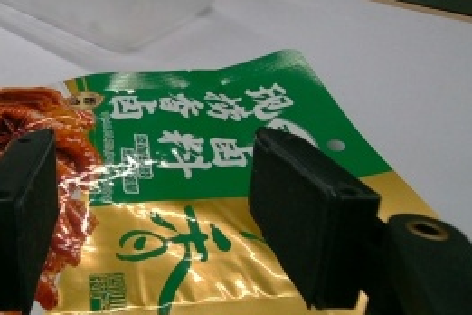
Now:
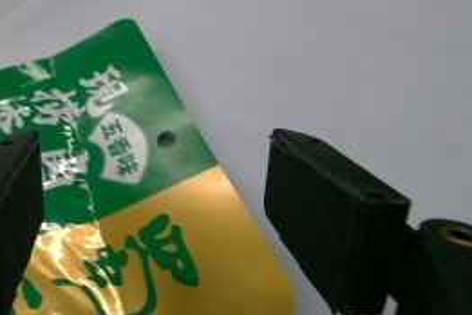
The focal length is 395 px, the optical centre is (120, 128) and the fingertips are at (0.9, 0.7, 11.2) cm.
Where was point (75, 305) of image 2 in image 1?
[260, 255]
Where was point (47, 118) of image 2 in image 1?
[218, 113]
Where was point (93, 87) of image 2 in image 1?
[259, 98]
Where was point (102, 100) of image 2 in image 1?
[268, 108]
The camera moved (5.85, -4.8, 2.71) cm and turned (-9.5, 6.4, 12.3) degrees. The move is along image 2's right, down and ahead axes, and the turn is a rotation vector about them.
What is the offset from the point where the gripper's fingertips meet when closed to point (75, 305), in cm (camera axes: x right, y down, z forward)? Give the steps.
Match in image 1: (260, 255)
Lens distortion: small
Corrected for the turn = (260, 255) rotated by (9.5, -6.4, -12.3) degrees = (224, 158)
Shift in x = 224 - 75 = 149 px
Pixels from centre = 224 - 120 = 104 px
Depth = (focal length · move right - pixels from centre · move ahead) / shift = (395 · 5.85 - 104 · 2.71) / 149 = (2310.75 - 281.84) / 149 = 2028.91 / 149 = 13.6 cm
Right of the camera = (x - centre x) · depth / focal length = (75 - 120) · 13.6 / 395 = -1.5 cm
Down from the camera = (y - centre y) · depth / focal length = (305 - 128) · 13.6 / 395 = 6.1 cm
Offset = (right, down, depth) - fingertips = (-1.5, 6.1, 13.6) - (0.9, 0.7, 11.2) = (-2.4, 5.4, 2.4) cm
Would closing now pinch that exact spot? no
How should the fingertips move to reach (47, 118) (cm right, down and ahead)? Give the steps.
Match in image 1: (218, 113)
Lens distortion: small
Corrected for the turn = (218, 113) rotated by (9.5, -6.4, -12.3) degrees = (162, 32)
Shift in x = 162 - 47 = 115 px
Pixels from centre = 162 - 120 = 42 px
Depth = (focal length · move right - pixels from centre · move ahead) / shift = (395 · 5.85 - 42 · 2.71) / 115 = (2310.75 - 113.82) / 115 = 2196.93 / 115 = 19.1 cm
Right of the camera = (x - centre x) · depth / focal length = (47 - 120) · 19.1 / 395 = -3.5 cm
Down from the camera = (y - centre y) · depth / focal length = (118 - 128) · 19.1 / 395 = -0.5 cm
Offset = (right, down, depth) - fingertips = (-3.5, -0.5, 19.1) - (0.9, 0.7, 11.2) = (-4.4, -1.2, 7.9) cm
Would closing now pinch that exact spot? no
